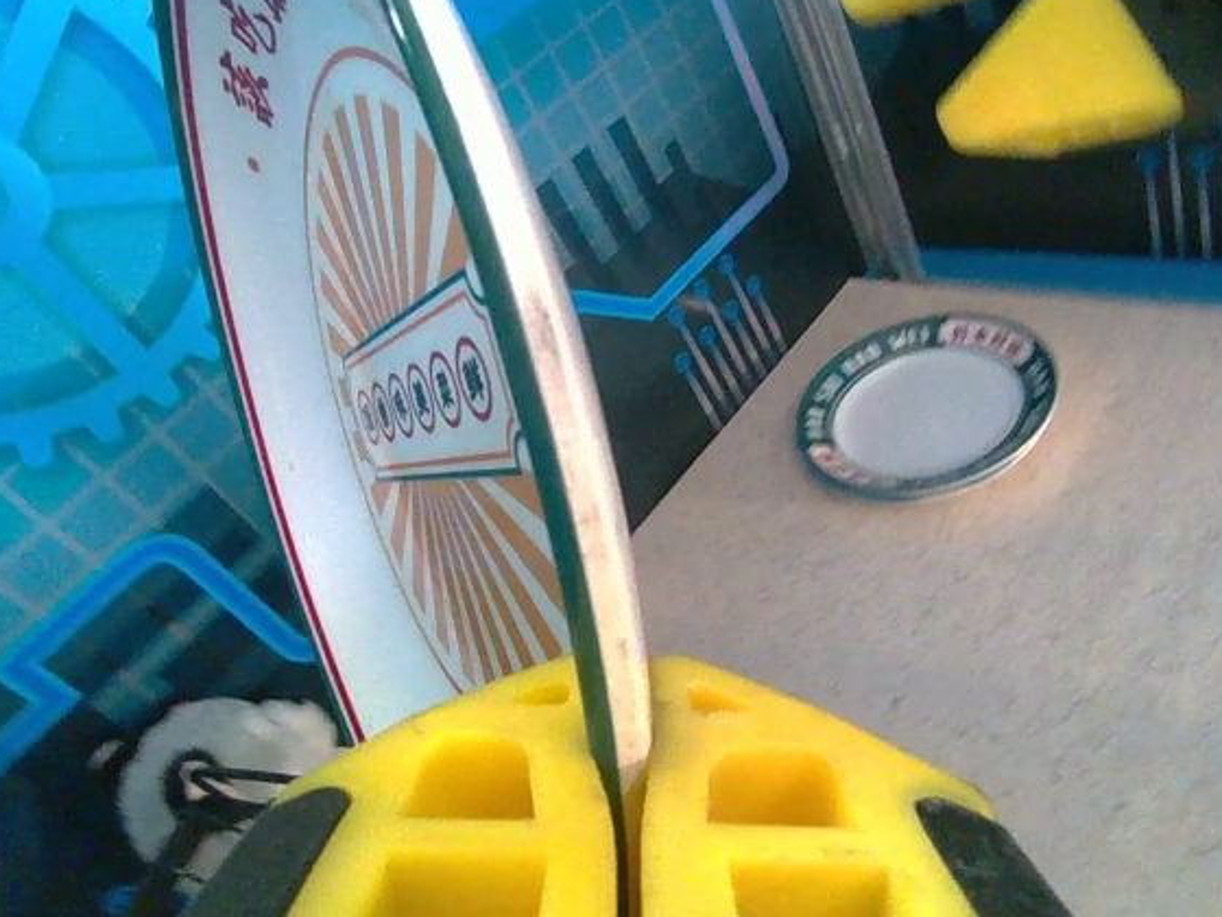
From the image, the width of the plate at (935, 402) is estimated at 200 millimetres.
